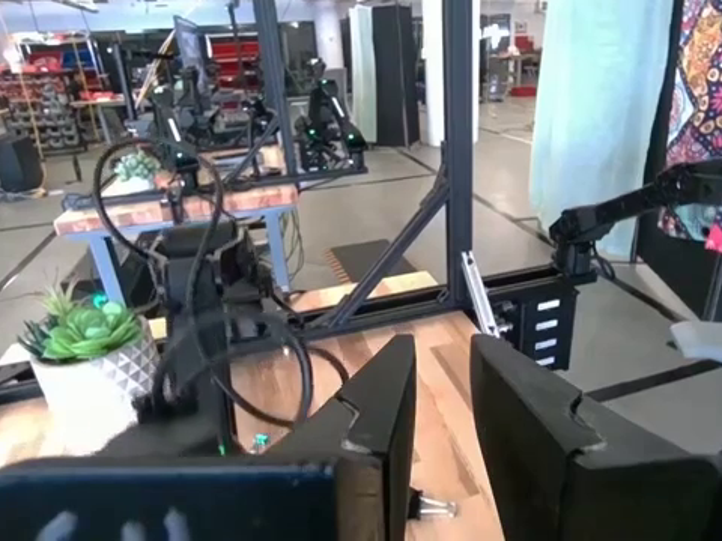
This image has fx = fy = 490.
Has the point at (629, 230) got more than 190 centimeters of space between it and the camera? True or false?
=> True
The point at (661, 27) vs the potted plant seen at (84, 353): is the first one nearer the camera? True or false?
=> False
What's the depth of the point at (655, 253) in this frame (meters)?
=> Maybe 2.558 meters.
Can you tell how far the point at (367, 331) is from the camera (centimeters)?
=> The depth is 82.7 centimeters.
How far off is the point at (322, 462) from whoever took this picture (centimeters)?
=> I'd say 3.6 centimeters.
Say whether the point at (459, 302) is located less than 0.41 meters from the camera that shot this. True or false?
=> False
